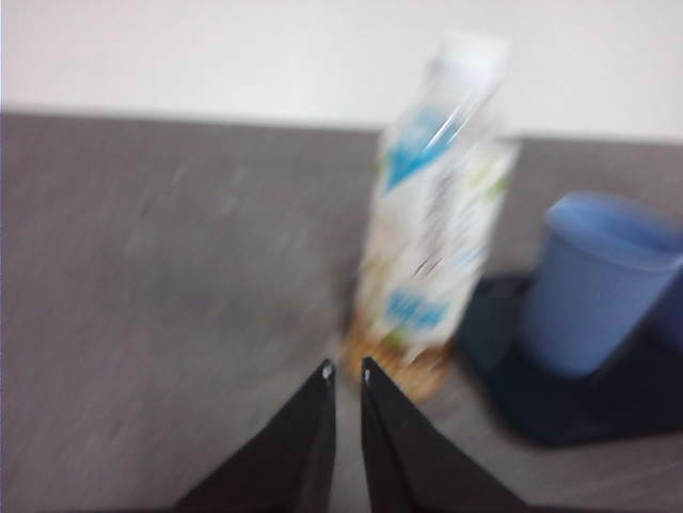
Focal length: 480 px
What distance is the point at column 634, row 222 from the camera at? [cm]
33.4
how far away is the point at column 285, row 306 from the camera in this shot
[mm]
364
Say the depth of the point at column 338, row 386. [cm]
30.6
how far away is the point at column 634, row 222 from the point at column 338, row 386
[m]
0.229
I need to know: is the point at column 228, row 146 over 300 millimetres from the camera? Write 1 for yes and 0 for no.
1
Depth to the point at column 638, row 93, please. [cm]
87.4
